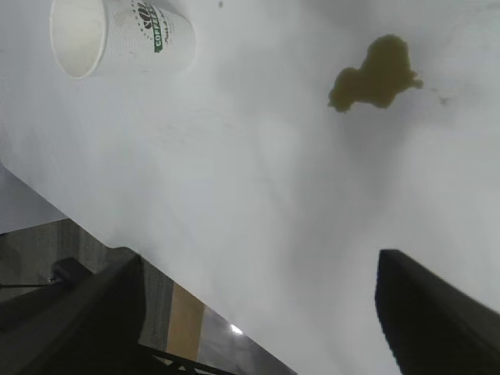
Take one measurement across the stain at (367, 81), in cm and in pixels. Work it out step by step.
True size ≈ 6.9 cm
Endpoints: (328, 104), (408, 58)
Size in pixels = √((408 − 328)² + (104 − 58)²) = 92 px
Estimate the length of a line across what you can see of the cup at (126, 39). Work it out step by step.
True size ≈ 13.0 cm
Endpoints: (51, 39), (194, 39)
Size in pixels = 194 − 51 = 143 px
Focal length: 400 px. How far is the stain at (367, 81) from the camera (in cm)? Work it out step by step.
Distance from the camera = focal length × true size ÷ size in pixels = 400 × 6.9 ÷ 92 = 30.0 cm
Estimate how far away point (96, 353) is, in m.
0.09
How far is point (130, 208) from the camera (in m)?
0.51
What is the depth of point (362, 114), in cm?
31.2
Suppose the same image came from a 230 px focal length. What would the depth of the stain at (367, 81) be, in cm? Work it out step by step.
Distance from the camera = focal length × true size ÷ size in pixels = 230 × 6.9 ÷ 92 = 17.2 cm
